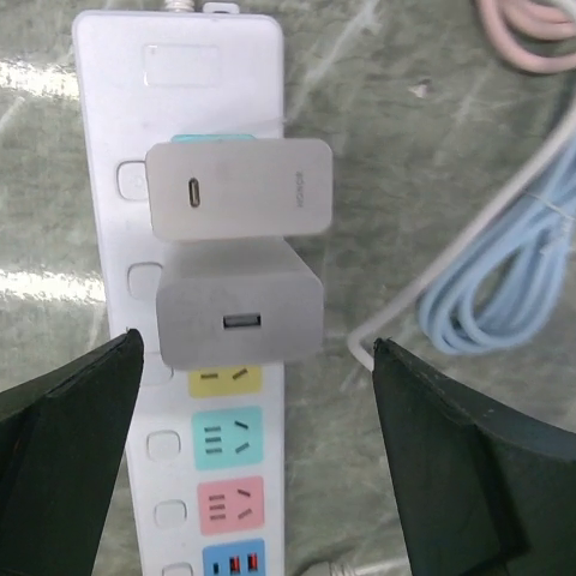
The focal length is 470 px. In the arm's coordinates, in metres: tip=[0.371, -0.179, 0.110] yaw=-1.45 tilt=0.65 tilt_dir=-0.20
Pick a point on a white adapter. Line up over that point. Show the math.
White adapter: pixel (238, 300)
Where the gripper would land: (254, 342)
Gap right in the image ≈ -0.005 m
Gap up in the image ≈ 0.015 m
Image right, in the arm's axes = (cos(yaw), sin(yaw)) = (cos(-1.45), sin(-1.45)) = (0.121, -0.993)
Image up, in the arm's axes = (-sin(yaw), cos(yaw)) = (0.993, 0.121)
Move = gap right · image right + gap up · image up = -0.005 · (0.121, -0.993) + 0.015 · (0.993, 0.121) = (0.014, 0.007) m
Goal = tip + move = (0.371, -0.179) + (0.014, 0.007) = (0.385, -0.172) m
Distance to move = √(0.014² + 0.007²) = 0.016 m
Already lined up (within 0.02 m)? 0.016 < 0.02, so yes
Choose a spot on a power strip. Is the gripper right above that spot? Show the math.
Power strip: pixel (163, 77)
Where the gripper would land: (254, 342)
Gap right in the image ≈ -0.024 m
Gap up in the image ≈ 0.090 m
Image right, in the arm's axes = (cos(yaw), sin(yaw)) = (cos(-1.45), sin(-1.45)) = (0.121, -0.993)
Image up, in the arm's axes = (-sin(yaw), cos(yaw)) = (0.993, 0.121)
Move = gap right · image right + gap up · image up = -0.024 · (0.121, -0.993) + 0.090 · (0.993, 0.121) = (0.086, 0.035) m
Goal = tip + move = (0.371, -0.179) + (0.086, 0.035) = (0.457, -0.144) m
Distance to move = √(0.086² + 0.035²) = 0.093 m
Lined up (within 0.02 m)? 0.093 ≥ 0.02, so no
